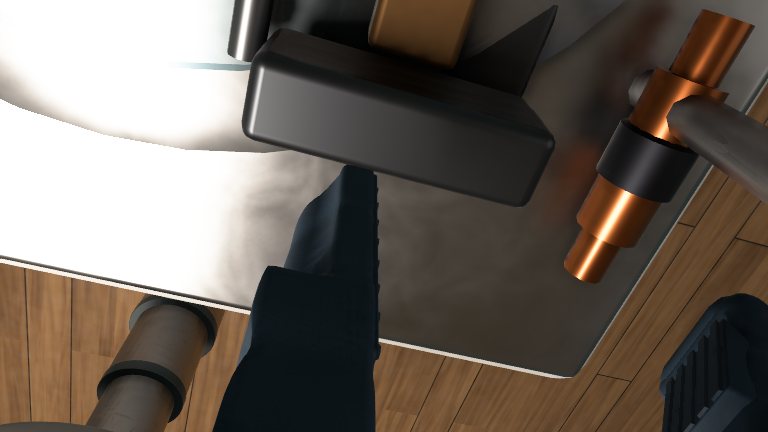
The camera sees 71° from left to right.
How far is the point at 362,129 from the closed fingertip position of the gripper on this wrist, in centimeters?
6.0

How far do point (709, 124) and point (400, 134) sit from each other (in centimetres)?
13.6

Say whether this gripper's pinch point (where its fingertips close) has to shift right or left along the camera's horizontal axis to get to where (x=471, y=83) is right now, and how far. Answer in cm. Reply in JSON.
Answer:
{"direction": "right", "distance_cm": 4.5}

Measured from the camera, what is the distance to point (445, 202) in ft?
1.081

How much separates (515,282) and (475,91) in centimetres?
17.2

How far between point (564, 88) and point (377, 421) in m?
1.797

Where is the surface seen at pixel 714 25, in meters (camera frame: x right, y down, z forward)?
(0.151, -0.087, 0.244)

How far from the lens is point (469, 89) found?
228mm

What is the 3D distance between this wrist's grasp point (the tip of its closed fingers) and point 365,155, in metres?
0.060

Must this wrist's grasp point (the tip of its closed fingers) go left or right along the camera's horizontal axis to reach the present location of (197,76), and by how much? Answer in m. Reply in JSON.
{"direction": "left", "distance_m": 0.085}

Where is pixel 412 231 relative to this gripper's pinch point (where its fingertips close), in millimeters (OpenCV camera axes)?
(23, 8, 188)

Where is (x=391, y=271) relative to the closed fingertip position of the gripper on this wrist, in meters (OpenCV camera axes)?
(0.010, 0.035, 0.203)

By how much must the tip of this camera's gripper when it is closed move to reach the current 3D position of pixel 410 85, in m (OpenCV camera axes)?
(0.016, -0.052, 0.055)

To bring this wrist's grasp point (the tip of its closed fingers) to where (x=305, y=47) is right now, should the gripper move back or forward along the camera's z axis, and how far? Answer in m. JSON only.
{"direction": "forward", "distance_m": 0.059}

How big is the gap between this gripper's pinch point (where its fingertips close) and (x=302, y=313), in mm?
68

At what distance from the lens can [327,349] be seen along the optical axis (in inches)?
3.14

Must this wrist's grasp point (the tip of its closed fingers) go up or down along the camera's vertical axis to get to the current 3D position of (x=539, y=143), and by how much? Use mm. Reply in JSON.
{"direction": "up", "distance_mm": 29}

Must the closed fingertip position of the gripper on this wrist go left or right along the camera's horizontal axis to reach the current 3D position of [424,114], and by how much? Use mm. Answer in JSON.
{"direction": "right", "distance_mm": 20}

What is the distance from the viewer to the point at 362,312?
0.088 meters

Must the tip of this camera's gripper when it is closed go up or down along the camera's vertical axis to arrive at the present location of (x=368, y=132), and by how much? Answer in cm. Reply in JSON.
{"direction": "up", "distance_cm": 3.3}
